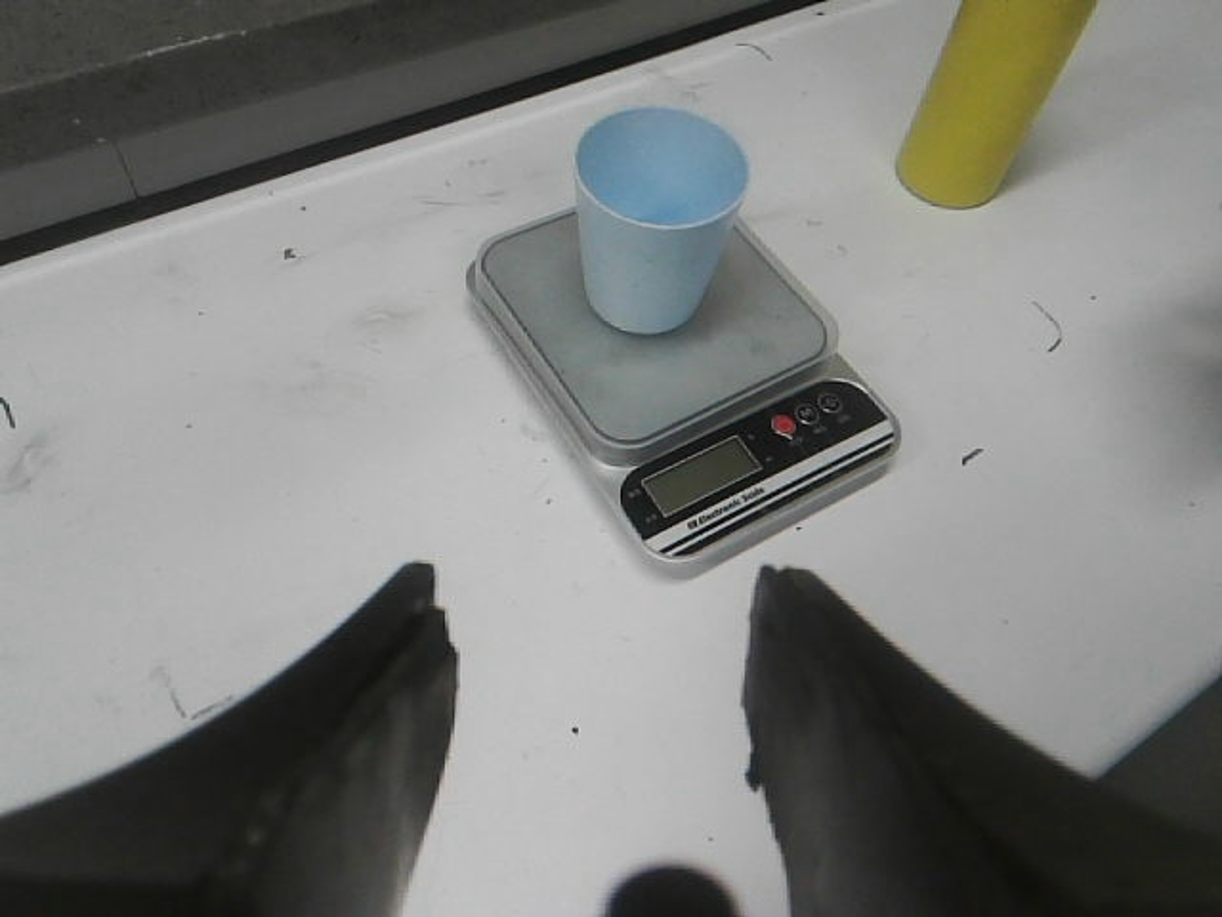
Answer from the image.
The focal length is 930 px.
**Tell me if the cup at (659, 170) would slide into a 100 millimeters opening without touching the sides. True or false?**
true

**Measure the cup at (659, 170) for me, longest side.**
99 millimeters

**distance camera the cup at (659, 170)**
432 millimeters

